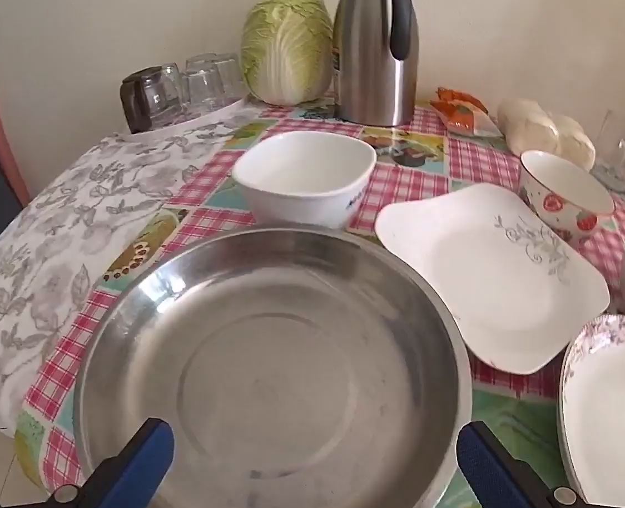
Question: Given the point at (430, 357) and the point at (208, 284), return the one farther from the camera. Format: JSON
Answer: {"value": "point at (208, 284)"}

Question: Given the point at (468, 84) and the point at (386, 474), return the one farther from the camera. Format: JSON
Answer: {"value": "point at (468, 84)"}

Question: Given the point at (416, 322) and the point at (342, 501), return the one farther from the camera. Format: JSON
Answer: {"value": "point at (416, 322)"}

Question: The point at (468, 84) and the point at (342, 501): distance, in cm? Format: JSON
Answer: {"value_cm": 69.1}

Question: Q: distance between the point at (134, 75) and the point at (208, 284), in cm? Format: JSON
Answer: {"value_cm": 50.7}

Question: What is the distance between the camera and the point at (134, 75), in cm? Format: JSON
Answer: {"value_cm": 50.6}

